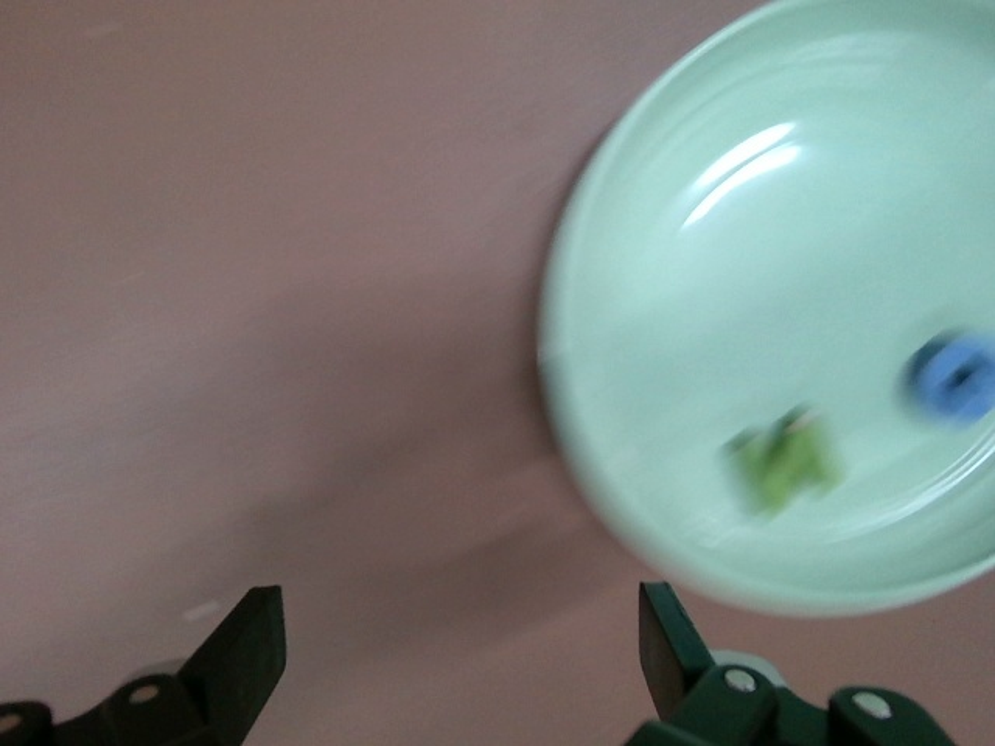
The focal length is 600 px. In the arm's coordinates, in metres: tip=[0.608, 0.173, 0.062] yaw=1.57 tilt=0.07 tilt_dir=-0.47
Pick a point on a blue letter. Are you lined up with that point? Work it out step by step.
Blue letter: pixel (950, 378)
Spot straight below the gripper: (476, 503)
Gap right in the picture: about 0.170 m
Gap up in the picture: about 0.047 m
Picture right, in the arm's axes = (cos(yaw), sin(yaw)) = (cos(1.57), sin(1.57)) = (0.001, 1.000)
Picture up, in the arm's axes = (-sin(yaw), cos(yaw)) = (-1.000, 0.001)
Move = gap right * picture right + gap up * picture up = 0.170 * (0.001, 1.000) + 0.047 * (-1.000, 0.001) = (-0.047, 0.170) m
Goal = tip + move = (0.608, 0.173) + (-0.047, 0.170) = (0.561, 0.343) m
Distance to move = sqrt((-0.047)^2 + 0.170^2) = 0.176 m
Lined up (within 0.02 m)? 0.176 >= 0.02, so no
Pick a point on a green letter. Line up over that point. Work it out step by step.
Green letter: pixel (785, 460)
Spot straight below the gripper: (476, 503)
Gap right in the picture: about 0.115 m
Gap up in the picture: about 0.016 m
Picture right, in the arm's axes = (cos(yaw), sin(yaw)) = (cos(1.57), sin(1.57)) = (0.001, 1.000)
Picture up, in the arm's axes = (-sin(yaw), cos(yaw)) = (-1.000, 0.001)
Move = gap right * picture right + gap up * picture up = 0.115 * (0.001, 1.000) + 0.016 * (-1.000, 0.001) = (-0.016, 0.115) m
Goal = tip + move = (0.608, 0.173) + (-0.016, 0.115) = (0.592, 0.288) m
Distance to move = sqrt((-0.016)^2 + 0.115^2) = 0.116 m
Lined up before the move (within 0.02 m)? 0.116 >= 0.02, so no
